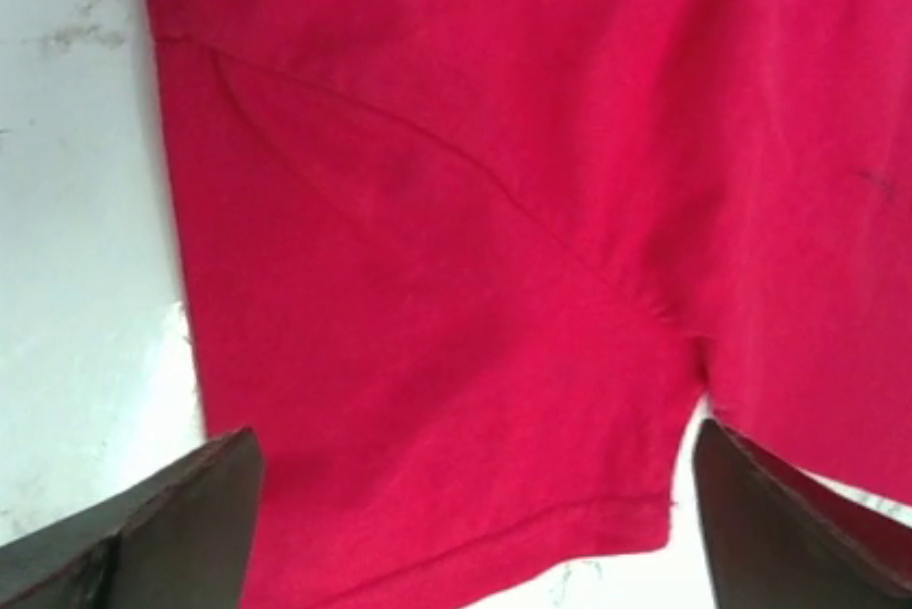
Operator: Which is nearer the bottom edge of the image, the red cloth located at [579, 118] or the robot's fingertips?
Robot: The robot's fingertips are closer to the bottom edge than the red cloth located at [579, 118].
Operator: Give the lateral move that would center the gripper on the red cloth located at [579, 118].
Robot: Relative to the jaws, the side-to-side position of the red cloth located at [579, 118] is 3.0 cm right.
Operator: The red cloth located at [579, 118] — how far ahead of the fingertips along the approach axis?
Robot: Measured along the approach axis, the fingertips are short of the red cloth located at [579, 118] by 12.4 cm.
